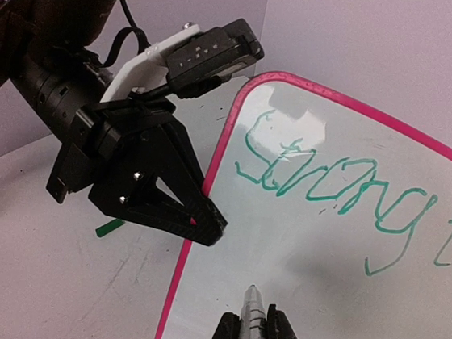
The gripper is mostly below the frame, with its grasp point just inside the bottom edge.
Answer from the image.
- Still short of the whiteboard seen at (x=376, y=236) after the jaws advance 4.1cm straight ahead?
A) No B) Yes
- B
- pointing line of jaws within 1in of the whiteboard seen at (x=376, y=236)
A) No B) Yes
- A
